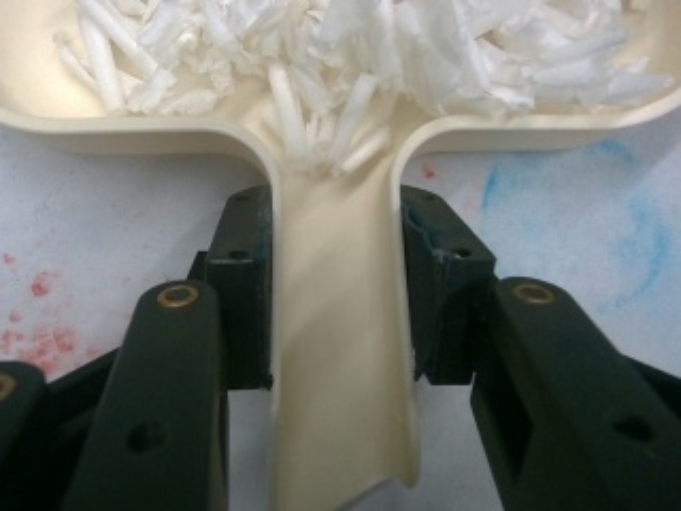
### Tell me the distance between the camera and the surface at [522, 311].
Maybe 6.5 centimetres.

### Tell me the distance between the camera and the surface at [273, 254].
Maybe 8.2 centimetres.

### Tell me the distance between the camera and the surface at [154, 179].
Maybe 10.8 centimetres.

